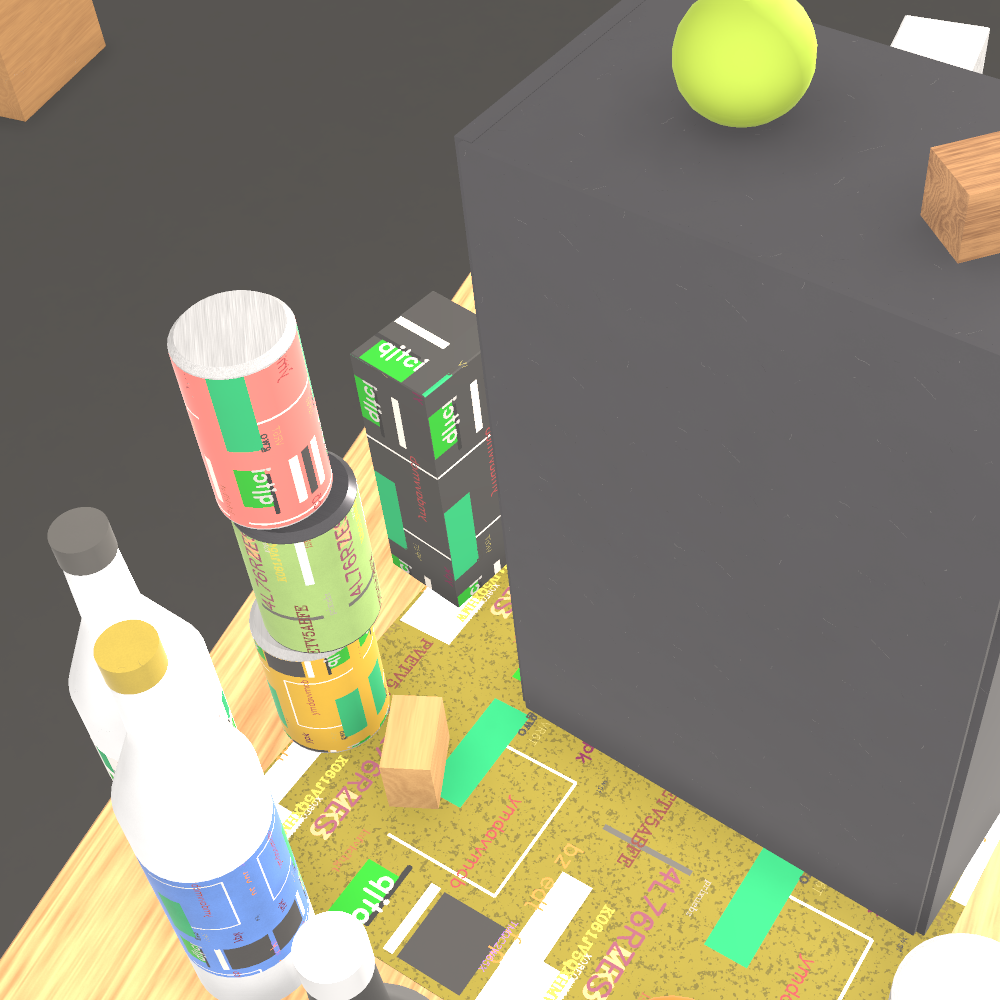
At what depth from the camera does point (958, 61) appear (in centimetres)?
260.4

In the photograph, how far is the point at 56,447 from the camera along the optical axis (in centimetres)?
250.9

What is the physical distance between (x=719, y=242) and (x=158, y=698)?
32.6 centimetres

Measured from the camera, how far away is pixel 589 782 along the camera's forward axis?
0.977 m

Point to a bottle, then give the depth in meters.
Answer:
(202, 825), 0.754 meters

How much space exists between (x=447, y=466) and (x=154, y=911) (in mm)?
329

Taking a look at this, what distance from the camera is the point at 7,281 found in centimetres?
281.3

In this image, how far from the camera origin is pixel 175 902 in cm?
80.5

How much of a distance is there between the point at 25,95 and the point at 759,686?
8.947ft

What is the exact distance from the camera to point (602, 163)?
0.671 m

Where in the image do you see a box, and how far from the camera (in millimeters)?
[433, 446], 959 millimeters

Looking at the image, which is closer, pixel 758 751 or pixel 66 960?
pixel 758 751

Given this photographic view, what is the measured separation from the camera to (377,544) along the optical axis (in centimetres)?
112.7

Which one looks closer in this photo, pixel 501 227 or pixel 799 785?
pixel 501 227

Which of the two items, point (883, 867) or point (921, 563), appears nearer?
point (921, 563)

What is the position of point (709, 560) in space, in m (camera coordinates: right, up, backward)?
(0.106, -0.031, -0.776)

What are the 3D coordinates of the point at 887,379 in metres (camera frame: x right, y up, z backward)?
(0.155, 0.048, -0.616)

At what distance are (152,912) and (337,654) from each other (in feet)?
0.643

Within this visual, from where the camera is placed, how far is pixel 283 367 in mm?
771
